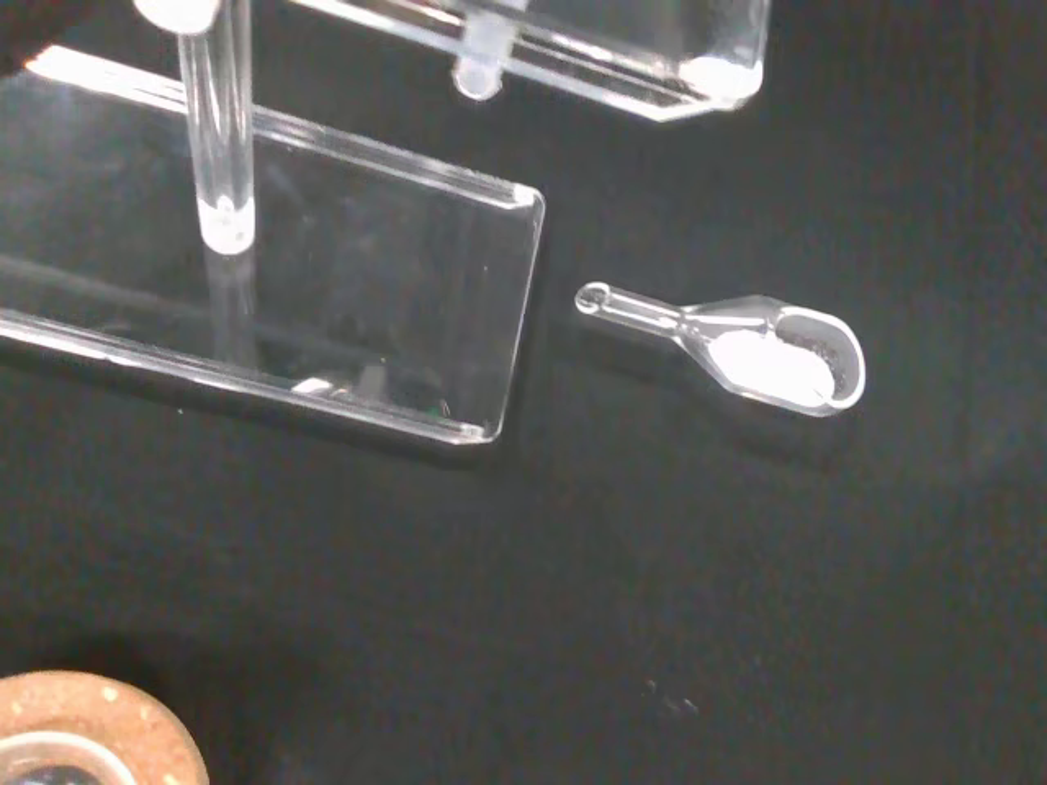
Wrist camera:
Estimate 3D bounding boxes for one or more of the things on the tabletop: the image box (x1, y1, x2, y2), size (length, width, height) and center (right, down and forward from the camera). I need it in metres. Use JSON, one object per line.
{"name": "clear scoop with powder", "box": [576, 283, 865, 417], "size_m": [0.103, 0.032, 0.023], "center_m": [0.071, -0.018, 0.347]}

